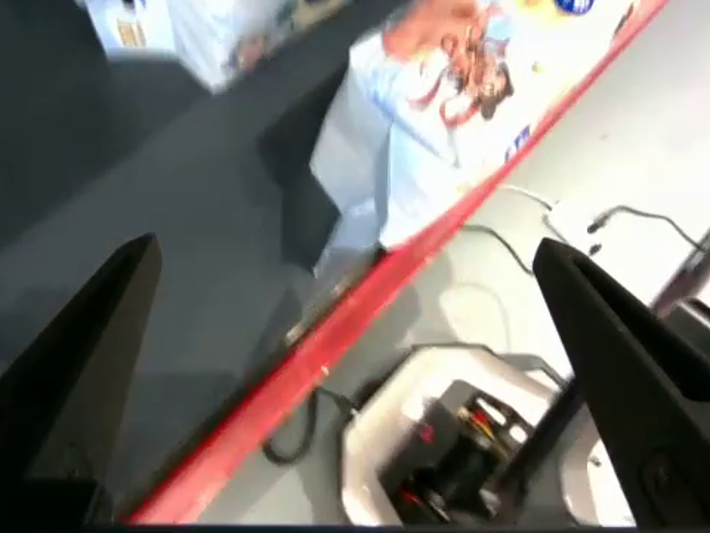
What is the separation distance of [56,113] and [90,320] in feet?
0.758

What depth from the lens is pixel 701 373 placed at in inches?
3.48

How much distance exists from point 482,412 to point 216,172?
0.902 m

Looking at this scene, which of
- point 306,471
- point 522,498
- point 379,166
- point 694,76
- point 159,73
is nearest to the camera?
point 379,166

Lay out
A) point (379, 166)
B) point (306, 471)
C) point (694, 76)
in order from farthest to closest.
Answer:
point (694, 76) → point (306, 471) → point (379, 166)

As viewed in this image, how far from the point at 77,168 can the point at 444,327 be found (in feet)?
3.299

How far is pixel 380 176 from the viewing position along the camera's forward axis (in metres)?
0.206

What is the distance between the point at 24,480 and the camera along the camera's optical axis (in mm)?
61

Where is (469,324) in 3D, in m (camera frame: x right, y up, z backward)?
(0.268, -0.141, -1.193)

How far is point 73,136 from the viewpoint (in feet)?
0.855

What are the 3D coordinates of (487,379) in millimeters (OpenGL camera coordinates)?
(278, -243, -1066)

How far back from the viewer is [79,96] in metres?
0.267

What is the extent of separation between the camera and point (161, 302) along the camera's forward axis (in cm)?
24.8

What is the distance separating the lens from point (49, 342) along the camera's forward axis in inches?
3.19

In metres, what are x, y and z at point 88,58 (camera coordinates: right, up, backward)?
(-0.157, 0.122, -0.274)

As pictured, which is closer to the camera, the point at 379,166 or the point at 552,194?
the point at 379,166

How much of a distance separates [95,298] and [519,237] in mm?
1287

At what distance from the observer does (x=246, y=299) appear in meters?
0.259

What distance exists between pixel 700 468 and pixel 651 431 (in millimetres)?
11

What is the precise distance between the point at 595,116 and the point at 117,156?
147.9 centimetres

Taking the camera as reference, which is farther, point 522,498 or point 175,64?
point 522,498

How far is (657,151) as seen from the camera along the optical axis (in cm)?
147.9

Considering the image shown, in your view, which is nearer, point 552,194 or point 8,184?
point 8,184
